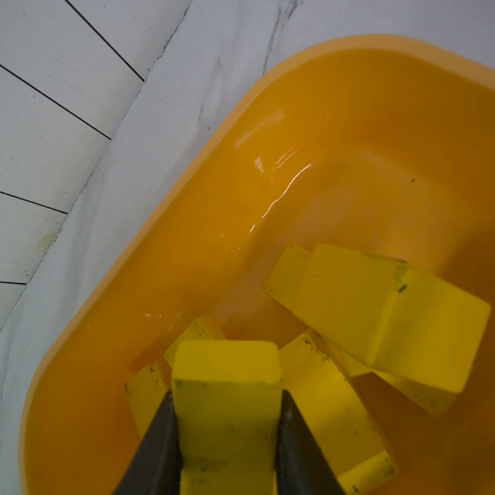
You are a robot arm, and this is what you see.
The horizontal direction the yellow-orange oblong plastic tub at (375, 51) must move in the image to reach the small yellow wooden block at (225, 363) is left.
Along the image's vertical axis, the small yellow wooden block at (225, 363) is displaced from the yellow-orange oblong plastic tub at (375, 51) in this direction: down.
